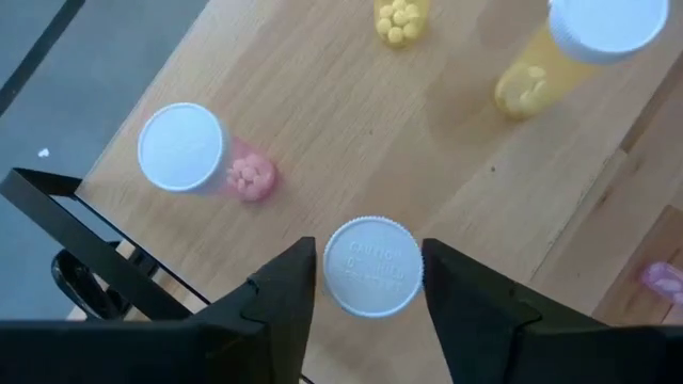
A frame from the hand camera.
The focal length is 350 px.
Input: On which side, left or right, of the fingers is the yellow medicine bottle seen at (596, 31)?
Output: Right, as far as I can tell.
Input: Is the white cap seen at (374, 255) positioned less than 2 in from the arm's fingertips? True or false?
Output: true
